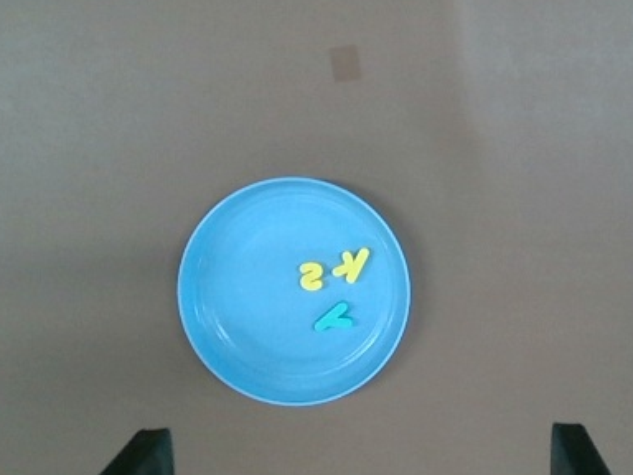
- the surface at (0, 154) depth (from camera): 59.2 cm
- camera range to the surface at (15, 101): 58.3 cm
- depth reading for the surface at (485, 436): 57.9 cm
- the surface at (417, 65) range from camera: 53.6 cm
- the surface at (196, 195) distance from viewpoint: 57.7 cm
